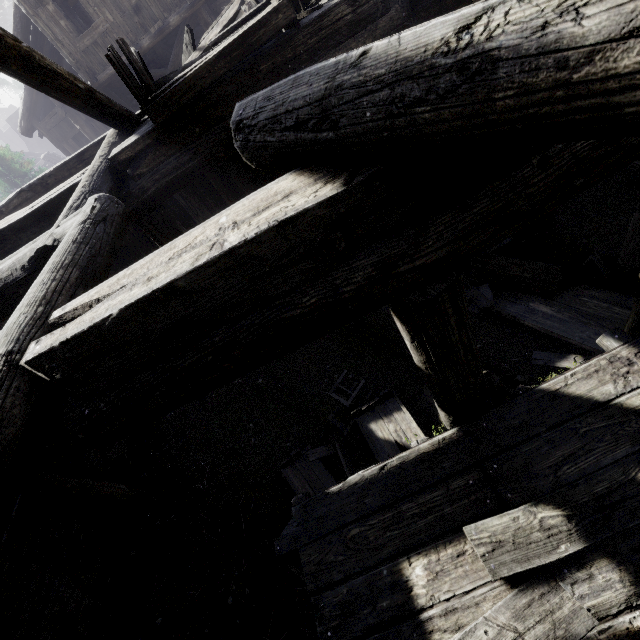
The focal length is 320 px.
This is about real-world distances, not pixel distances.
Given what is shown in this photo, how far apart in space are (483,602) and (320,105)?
373cm

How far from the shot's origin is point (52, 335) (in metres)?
1.74

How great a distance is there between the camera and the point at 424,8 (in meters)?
4.34

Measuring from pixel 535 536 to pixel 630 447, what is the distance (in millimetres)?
1147

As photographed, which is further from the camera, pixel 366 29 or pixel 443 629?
pixel 366 29

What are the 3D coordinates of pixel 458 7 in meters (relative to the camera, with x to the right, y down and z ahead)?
(1.95, -4.41, 4.51)

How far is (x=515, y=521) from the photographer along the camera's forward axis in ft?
9.02

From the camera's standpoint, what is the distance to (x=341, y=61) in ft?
4.41

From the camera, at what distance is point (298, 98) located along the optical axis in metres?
1.50

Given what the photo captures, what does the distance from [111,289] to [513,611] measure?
367 centimetres

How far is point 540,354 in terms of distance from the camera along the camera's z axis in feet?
19.3

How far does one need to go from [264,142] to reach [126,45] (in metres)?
4.40

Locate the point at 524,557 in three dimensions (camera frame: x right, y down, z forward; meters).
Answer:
(1.65, 1.92, 2.58)

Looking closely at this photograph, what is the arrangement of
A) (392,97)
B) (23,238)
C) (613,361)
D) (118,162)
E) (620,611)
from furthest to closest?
(23,238)
(118,162)
(613,361)
(620,611)
(392,97)

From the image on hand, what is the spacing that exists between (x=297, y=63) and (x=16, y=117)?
184 ft

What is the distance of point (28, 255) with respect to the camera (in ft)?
10.4

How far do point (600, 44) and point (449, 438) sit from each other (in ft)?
11.0

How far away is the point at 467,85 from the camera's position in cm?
100

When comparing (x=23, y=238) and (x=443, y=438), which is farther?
(x=23, y=238)

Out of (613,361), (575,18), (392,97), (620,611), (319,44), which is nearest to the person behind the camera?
(575,18)

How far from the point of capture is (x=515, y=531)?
107 inches

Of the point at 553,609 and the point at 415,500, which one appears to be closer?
the point at 553,609

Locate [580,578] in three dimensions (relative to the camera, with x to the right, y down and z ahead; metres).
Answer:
(2.02, 2.00, 2.48)
